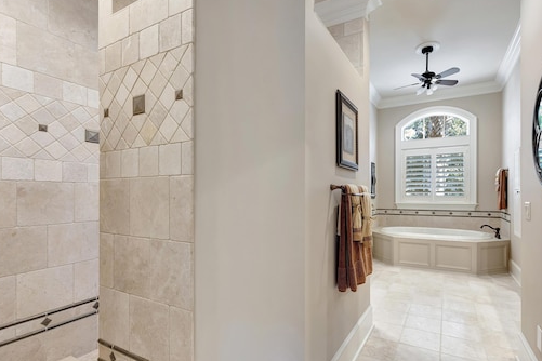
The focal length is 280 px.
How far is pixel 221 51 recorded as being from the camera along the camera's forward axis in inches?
55.5

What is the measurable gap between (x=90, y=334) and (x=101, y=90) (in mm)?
1990

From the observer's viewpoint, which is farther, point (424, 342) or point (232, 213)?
point (424, 342)

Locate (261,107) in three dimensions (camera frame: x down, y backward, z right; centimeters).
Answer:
(-36, -143, -4)

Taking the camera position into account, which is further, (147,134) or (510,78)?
(510,78)

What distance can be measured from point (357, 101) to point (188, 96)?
152 cm

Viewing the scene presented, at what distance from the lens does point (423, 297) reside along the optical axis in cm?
327

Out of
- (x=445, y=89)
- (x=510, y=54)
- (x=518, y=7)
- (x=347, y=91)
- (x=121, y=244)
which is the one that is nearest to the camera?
(x=121, y=244)

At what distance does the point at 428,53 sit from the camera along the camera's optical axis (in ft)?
13.3

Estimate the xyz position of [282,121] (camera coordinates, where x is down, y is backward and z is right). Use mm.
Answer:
(-297, -1437, 68)

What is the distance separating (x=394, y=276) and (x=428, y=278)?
516mm

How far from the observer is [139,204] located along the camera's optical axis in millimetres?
1525

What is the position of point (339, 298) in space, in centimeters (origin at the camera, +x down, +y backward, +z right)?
(84, -186, 48)

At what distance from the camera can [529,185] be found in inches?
70.5

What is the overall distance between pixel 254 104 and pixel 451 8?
3170 millimetres

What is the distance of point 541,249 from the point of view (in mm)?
1542

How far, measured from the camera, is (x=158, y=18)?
150 cm

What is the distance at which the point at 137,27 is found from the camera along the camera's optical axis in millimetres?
1586

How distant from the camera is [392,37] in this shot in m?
3.77

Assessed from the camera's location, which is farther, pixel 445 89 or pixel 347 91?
pixel 445 89

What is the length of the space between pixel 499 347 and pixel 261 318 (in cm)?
225

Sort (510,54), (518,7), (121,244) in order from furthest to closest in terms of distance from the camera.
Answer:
(510,54) → (518,7) → (121,244)

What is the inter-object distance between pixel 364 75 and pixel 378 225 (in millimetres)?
4387
